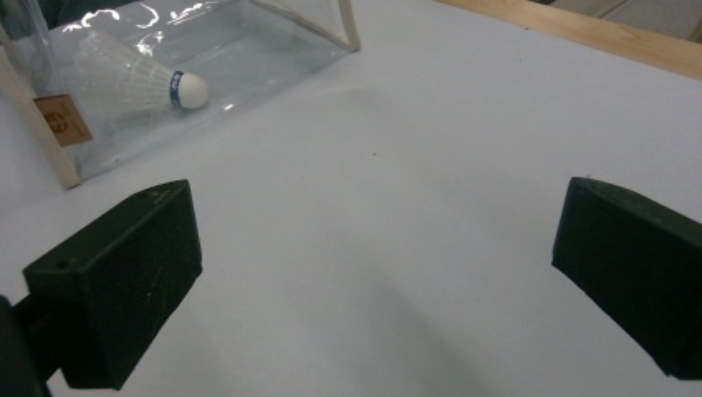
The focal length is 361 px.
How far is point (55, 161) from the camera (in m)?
0.222
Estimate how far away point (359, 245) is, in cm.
18.9
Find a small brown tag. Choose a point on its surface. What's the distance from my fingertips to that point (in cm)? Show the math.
Where the fingertips would meet: at (378, 219), depth ≈ 11.2 cm
Small brown tag: at (63, 119), depth ≈ 21.5 cm
Forward = object depth - fingertip depth = 21.5 - 11.2 = 10.3 cm
Right of the fingertips ≈ -18.2 cm
Down from the fingertips ≈ -5.4 cm
Total distance = √(forward² + right² + down²) = √(10.3² + (-18.2)² + (-5.4)²) = 21.6 cm
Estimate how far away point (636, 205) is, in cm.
7.2
